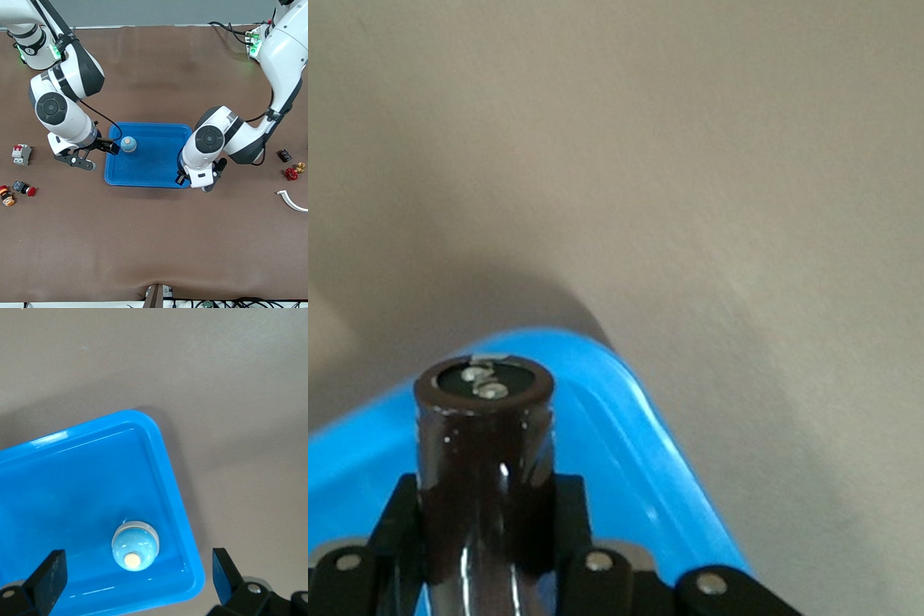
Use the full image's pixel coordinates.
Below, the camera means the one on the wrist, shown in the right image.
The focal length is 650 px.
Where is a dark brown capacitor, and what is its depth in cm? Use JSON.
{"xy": [482, 503], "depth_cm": 12.8}
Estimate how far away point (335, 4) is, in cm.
20.3
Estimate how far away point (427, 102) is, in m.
0.210
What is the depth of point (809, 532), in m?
0.249
